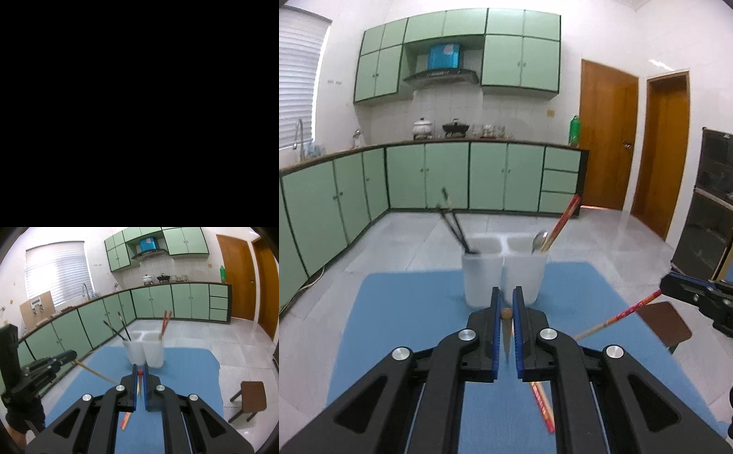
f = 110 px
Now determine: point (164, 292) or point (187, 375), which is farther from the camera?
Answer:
point (164, 292)
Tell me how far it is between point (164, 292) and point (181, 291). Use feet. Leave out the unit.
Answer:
1.1
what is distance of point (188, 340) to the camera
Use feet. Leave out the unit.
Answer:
4.5
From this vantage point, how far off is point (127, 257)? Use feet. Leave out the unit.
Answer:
6.0
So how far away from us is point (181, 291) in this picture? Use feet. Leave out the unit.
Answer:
5.6
